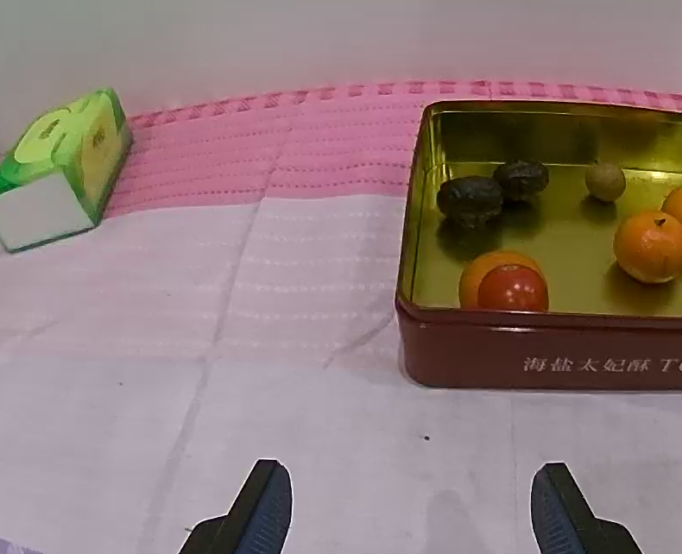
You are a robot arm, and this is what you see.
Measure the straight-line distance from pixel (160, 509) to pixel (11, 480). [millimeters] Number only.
103

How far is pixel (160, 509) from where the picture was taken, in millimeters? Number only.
212

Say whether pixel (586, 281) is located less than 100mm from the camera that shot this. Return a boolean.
false

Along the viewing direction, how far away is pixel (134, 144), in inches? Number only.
18.2

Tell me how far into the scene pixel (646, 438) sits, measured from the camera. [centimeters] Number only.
19.2

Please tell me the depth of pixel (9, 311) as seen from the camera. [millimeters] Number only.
333

